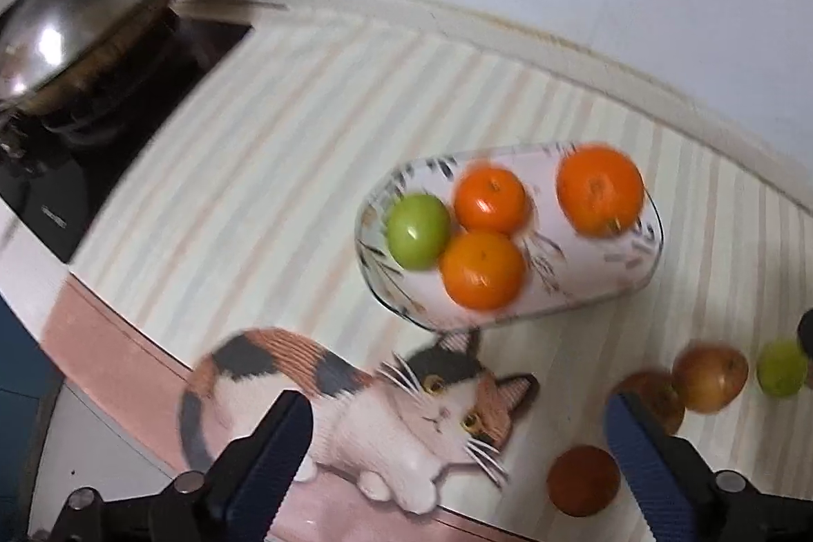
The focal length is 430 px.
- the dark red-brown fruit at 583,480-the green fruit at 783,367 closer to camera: The dark red-brown fruit.
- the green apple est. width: 5.2 cm.
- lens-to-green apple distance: 31.4 cm.
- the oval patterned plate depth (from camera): 36.2 cm.
